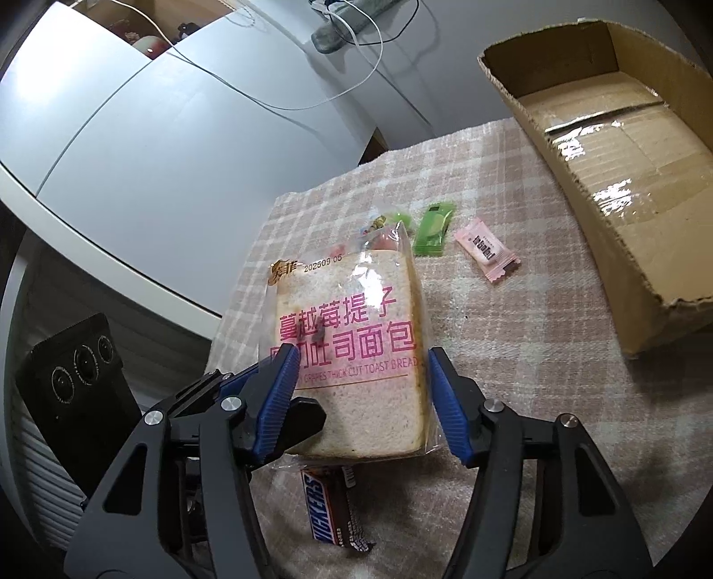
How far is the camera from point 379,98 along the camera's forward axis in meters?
0.575

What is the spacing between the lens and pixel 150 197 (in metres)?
0.300

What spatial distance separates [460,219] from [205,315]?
1.201ft

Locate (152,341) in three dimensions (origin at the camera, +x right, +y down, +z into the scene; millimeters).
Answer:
(-375, 109, 388)

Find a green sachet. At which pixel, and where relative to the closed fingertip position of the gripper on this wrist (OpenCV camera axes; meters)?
[432,227], offset (0.051, -0.074, 0.055)

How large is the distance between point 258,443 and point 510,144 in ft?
0.794

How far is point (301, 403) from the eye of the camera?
0.327 feet

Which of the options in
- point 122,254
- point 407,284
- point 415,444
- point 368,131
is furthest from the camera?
point 368,131

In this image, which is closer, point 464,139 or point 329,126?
point 464,139

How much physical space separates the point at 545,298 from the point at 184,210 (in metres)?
0.435

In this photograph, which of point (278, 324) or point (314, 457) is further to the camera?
point (278, 324)

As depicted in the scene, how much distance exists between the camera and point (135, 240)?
0.288 meters

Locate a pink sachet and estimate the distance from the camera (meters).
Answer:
[486,250], 0.148 meters

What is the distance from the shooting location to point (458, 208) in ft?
0.598

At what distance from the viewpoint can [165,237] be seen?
1.054ft

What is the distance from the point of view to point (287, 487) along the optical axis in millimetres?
154

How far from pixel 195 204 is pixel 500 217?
1.310ft

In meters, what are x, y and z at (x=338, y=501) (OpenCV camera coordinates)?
(-0.010, 0.114, 0.108)

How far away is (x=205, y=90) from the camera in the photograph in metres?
0.338
